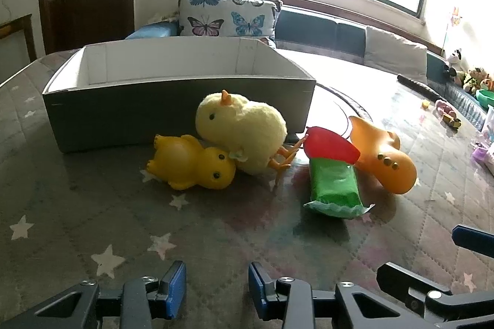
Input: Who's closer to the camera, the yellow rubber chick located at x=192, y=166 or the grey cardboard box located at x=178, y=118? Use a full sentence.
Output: Between the yellow rubber chick located at x=192, y=166 and the grey cardboard box located at x=178, y=118, the one closer to the camera is the yellow rubber chick.
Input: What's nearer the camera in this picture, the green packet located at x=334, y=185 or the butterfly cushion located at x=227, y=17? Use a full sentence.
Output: Out of the green packet located at x=334, y=185 and the butterfly cushion located at x=227, y=17, closest to the camera is the green packet.
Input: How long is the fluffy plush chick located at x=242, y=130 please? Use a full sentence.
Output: Physically, the fluffy plush chick located at x=242, y=130 is about 8.6 centimetres in length.
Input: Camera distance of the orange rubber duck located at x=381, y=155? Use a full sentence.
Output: From the viewpoint of this photo, the orange rubber duck located at x=381, y=155 is 22.5 centimetres away.
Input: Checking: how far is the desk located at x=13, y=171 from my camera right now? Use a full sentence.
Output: The range from the camera to the desk located at x=13, y=171 is 23.1 centimetres.
